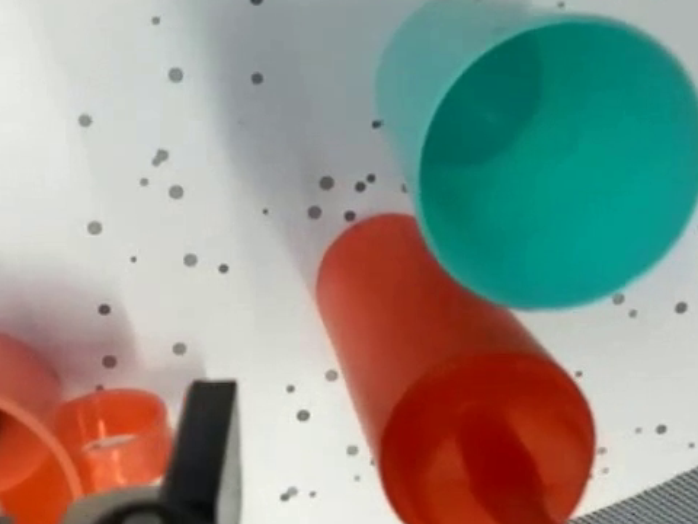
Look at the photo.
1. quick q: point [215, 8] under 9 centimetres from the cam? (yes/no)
No.
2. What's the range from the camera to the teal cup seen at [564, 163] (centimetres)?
18.8 centimetres.
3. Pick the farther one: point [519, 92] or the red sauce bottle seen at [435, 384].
Point [519, 92].
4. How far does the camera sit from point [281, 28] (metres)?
0.215 metres.
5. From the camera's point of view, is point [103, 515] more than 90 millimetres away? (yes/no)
Yes.
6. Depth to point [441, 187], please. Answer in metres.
0.200 metres.
